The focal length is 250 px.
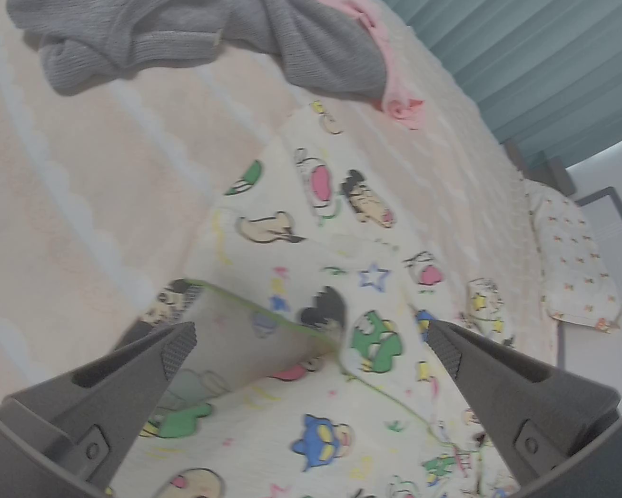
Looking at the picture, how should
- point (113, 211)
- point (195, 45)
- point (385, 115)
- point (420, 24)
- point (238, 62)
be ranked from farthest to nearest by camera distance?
point (420, 24) → point (385, 115) → point (238, 62) → point (195, 45) → point (113, 211)

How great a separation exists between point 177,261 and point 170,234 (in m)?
0.02

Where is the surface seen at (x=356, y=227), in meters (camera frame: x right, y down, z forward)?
(0.040, -0.019, 0.216)

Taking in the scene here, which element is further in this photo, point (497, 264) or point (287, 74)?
point (497, 264)

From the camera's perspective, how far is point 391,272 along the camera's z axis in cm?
21.7

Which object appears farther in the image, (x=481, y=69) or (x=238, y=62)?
(x=481, y=69)

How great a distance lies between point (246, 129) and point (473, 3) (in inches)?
51.78

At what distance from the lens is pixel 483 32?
2.316 ft

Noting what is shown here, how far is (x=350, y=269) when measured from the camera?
0.665ft

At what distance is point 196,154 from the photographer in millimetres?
159

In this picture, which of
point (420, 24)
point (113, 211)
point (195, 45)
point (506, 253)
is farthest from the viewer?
point (420, 24)

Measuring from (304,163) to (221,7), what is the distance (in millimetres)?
158

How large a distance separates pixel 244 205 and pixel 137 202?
0.07 metres

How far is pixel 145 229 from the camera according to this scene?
13.1cm

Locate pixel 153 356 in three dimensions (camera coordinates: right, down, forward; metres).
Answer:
(-0.048, 0.035, 0.067)

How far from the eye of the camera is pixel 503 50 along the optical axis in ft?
2.40

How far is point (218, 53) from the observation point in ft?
0.63

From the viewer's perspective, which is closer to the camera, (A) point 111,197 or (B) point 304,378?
(A) point 111,197

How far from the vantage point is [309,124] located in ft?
0.68

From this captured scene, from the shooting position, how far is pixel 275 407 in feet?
0.48

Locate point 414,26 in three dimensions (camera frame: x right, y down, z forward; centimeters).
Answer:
(50.6, -103.3, 81.6)

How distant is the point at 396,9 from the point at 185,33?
1244 mm

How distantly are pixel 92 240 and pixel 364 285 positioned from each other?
19.4 cm
